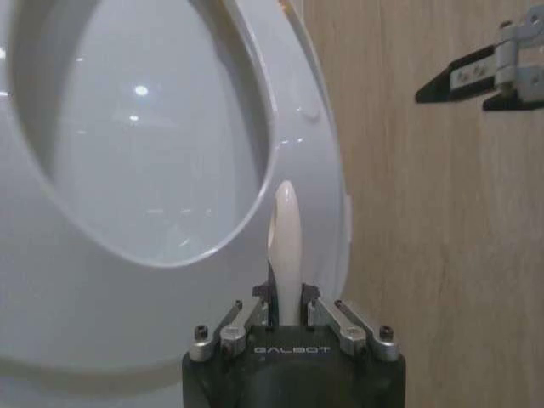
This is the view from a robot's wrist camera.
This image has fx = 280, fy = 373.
how far away is the spot at (389, 224) from the camera in this shot
(in centimeters) Tell me briefly. About 64.4 cm.
Range to the spot at (227, 187) (centimeters)? Tell me briefly. Looks like 30.3 cm.
What's the camera depth reading for the spot at (260, 146) (centimeters)? Tell me briefly. Looks like 31.1 cm.
Please give distance of the spot at (260, 146) from the spot at (227, 187). (in centimeters) Tell me briefly. I get 5.1 cm.
From where this photo was taken, how far away is the spot at (463, 356) (centimeters)? Tell me briefly. Close to 50.8 cm.
Which is further off, the spot at (456, 260) or the spot at (115, 36)? Tell me briefly. I think the spot at (456, 260).
Is the spot at (133, 387) less than 10 cm out from the lens? No
